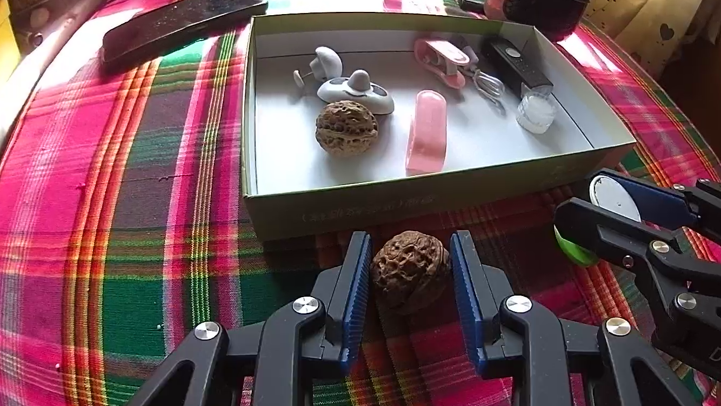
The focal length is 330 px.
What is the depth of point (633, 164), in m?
0.239
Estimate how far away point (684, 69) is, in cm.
75.5
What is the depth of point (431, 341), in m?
0.126
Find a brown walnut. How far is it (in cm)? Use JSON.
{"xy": [410, 279], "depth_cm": 10.4}
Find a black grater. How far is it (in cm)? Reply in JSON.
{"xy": [515, 65], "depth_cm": 24.5}
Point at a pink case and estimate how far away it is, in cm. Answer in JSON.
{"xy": [427, 132], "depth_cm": 17.1}
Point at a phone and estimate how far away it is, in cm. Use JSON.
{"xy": [186, 21], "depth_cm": 22.0}
